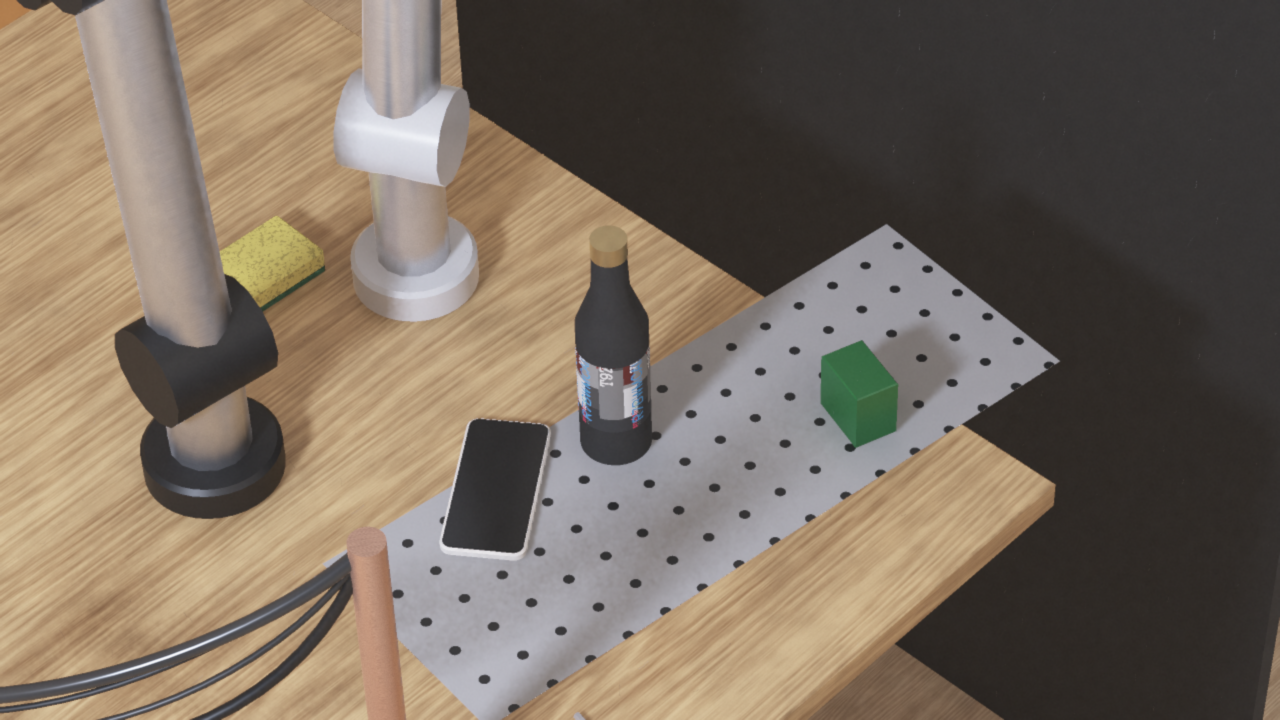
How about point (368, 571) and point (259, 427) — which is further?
point (259, 427)

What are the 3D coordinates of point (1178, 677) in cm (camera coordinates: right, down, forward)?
(54.3, 32.0, 361.3)

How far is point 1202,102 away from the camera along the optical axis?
3.104 meters

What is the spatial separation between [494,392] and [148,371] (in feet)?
1.069

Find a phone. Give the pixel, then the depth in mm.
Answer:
(495, 489), 2928 mm

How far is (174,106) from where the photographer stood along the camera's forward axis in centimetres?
267.4

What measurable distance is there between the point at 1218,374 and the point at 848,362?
50.1cm

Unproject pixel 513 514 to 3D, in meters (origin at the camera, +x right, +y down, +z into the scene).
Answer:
(-0.103, 0.125, 2.909)

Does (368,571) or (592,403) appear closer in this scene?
(368,571)

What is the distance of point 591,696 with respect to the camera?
2.787 metres

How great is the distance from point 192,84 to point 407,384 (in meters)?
0.441

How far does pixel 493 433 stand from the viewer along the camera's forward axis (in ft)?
9.749

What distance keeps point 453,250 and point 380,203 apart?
10.0 centimetres

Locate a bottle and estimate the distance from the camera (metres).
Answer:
[612,357], 2.863 metres

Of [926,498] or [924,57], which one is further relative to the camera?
[924,57]

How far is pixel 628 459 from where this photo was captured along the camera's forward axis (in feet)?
9.686

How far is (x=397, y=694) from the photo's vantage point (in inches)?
101.13

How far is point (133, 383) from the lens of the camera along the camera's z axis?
2.870 metres

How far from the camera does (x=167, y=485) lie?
2.907m
